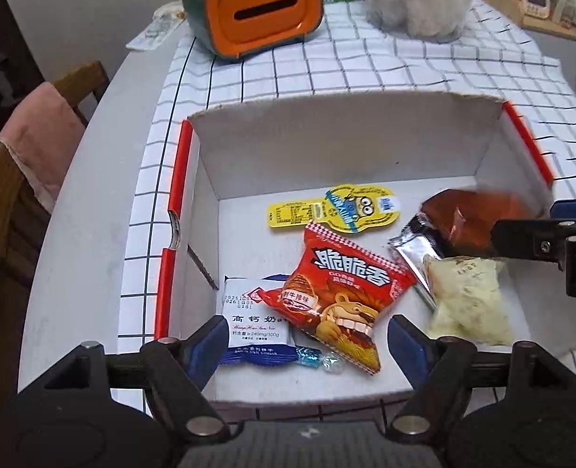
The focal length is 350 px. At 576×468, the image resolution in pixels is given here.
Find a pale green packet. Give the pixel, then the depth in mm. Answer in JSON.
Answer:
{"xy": [468, 301], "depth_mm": 212}

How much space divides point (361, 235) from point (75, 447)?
28.9 cm

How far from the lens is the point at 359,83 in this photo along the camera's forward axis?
0.439m

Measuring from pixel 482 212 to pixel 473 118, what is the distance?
93mm

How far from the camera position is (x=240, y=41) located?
0.459 meters

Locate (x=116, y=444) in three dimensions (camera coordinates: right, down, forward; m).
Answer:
(-0.032, 0.038, 0.050)

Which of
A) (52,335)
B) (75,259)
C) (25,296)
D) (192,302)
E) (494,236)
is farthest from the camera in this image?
(25,296)

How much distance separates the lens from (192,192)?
24.5 centimetres

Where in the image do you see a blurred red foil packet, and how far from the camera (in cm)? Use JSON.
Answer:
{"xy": [473, 216], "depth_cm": 24.3}

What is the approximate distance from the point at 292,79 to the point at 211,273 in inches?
11.90

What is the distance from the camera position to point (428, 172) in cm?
33.2

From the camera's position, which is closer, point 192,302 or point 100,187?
point 192,302

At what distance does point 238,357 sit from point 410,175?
0.235 m

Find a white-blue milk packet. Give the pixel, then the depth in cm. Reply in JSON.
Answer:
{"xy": [256, 324], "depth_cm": 25.3}

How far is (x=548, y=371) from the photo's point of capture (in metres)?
0.067

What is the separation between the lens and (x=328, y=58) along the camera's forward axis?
1.550 feet

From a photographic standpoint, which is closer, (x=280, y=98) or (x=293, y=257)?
(x=280, y=98)

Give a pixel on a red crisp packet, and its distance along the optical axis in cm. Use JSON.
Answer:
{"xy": [343, 296], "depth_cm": 23.7}

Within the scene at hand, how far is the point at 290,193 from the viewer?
34.4 cm

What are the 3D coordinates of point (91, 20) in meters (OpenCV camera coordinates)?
(-0.558, -0.591, 0.739)

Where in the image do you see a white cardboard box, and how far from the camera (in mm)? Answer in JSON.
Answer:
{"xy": [350, 145], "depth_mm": 301}

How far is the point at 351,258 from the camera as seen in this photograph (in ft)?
0.897
